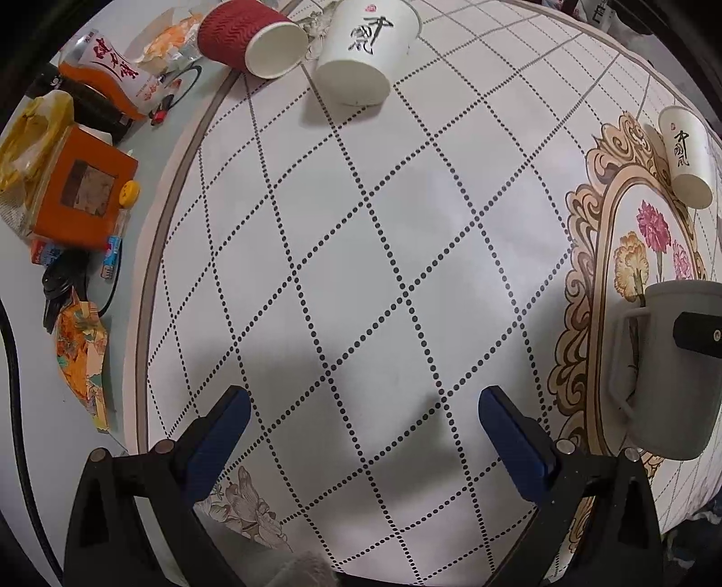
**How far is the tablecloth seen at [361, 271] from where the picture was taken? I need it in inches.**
about 6.2 inches

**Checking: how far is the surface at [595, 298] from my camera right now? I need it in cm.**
about 13.0 centimetres

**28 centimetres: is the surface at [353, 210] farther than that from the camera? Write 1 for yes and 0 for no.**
0

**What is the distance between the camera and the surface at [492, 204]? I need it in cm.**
about 14.6 centimetres

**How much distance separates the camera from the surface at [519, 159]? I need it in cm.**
about 14.4 centimetres

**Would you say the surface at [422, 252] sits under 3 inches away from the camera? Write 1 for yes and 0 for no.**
0

